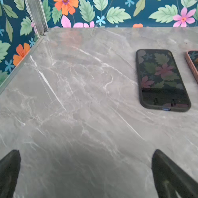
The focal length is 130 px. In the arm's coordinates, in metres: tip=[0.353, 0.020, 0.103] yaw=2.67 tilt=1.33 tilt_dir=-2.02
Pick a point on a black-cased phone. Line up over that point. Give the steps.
Black-cased phone: at (162, 80)
Spot straight below the gripper: (92, 193)
Offset right in the image ≈ 0.141 m
Offset up in the image ≈ 0.151 m
Image right, in the arm's axes = (cos(yaw), sin(yaw)) = (cos(2.67), sin(2.67)) = (-0.891, 0.454)
Image up, in the arm's axes = (-sin(yaw), cos(yaw)) = (-0.454, -0.891)
Move = offset right × image right + offset up × image up = 0.141 × (-0.891, 0.454) + 0.151 × (-0.454, -0.891) = (-0.194, -0.071) m
New position = tip + move = (0.353, 0.020) + (-0.194, -0.071) = (0.159, -0.051) m
Length of the move = √((-0.194)² + (-0.071)²) = 0.207 m
Already lined up (within 0.02 m)? 0.207 ≥ 0.02, so no
